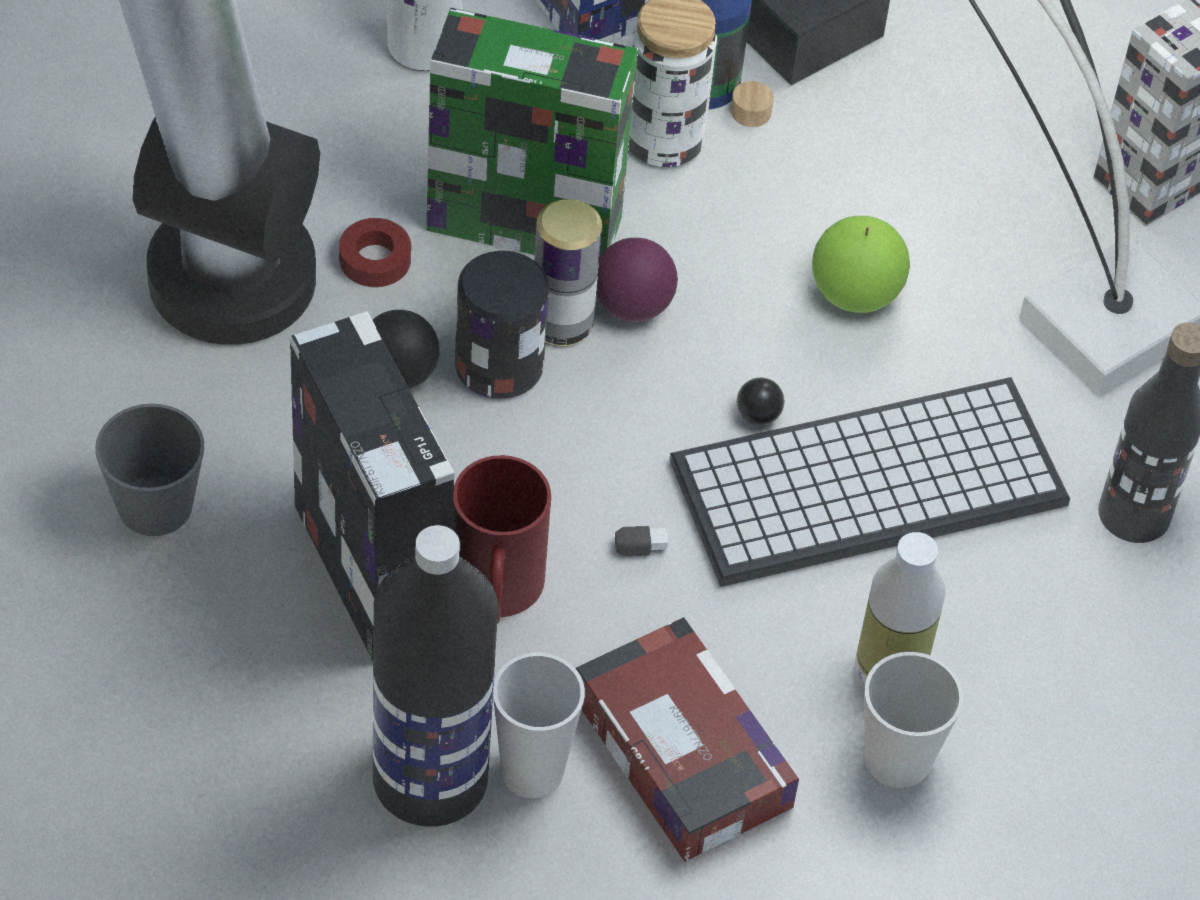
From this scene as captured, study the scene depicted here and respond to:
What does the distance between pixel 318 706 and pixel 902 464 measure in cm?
52.2

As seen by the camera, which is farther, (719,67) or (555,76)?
(719,67)

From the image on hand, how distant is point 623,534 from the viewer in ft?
8.726

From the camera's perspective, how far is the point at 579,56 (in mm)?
2698

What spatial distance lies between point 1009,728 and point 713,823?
0.267 metres

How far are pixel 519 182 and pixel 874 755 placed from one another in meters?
0.586

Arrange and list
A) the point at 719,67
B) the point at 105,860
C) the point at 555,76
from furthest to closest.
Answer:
the point at 719,67
the point at 555,76
the point at 105,860

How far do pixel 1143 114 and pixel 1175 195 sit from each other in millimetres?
103

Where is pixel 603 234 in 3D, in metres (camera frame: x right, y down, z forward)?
(0.003, -0.181, 2.805)

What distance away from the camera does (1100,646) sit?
264.4 centimetres

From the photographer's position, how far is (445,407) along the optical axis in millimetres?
2747

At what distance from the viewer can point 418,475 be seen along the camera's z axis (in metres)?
2.431

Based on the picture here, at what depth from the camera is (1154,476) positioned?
2632mm

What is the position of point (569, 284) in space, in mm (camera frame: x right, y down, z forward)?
(-25, -135, 2722)

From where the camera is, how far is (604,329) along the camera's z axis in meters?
2.805

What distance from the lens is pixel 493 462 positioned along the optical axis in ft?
8.473

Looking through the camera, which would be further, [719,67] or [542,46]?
[719,67]
